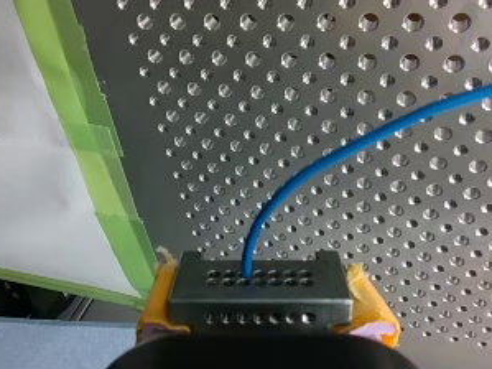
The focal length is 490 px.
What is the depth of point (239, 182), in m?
0.336
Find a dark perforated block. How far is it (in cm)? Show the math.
Position in the image: (262, 292)
Endpoints: (170, 291), (349, 291)
Size in the image = 349 − 170 = 179 px
True size ≈ 4.0 cm
Depth = focal length × true size / size in the image = 490 × 4.0 / 179 = 10.9 cm
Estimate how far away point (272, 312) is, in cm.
10.8
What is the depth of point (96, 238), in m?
0.444
